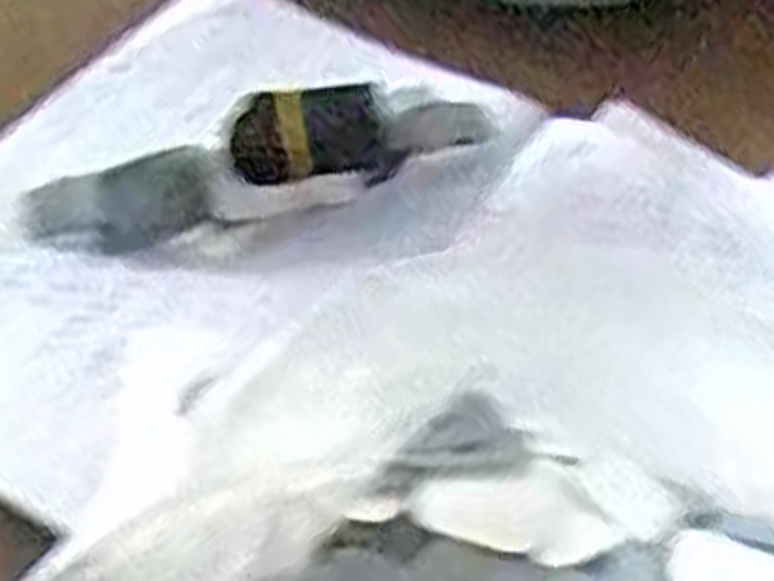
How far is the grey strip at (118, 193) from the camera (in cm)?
52.2
